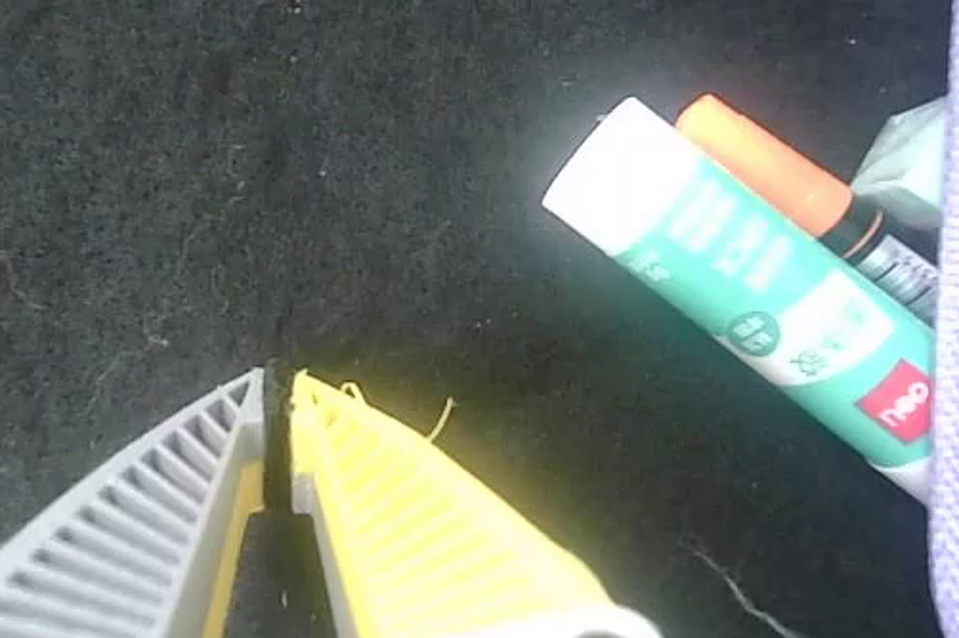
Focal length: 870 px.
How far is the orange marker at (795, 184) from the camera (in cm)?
12.5
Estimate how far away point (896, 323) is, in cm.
12.0
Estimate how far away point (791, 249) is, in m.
0.121
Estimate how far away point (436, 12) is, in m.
0.146
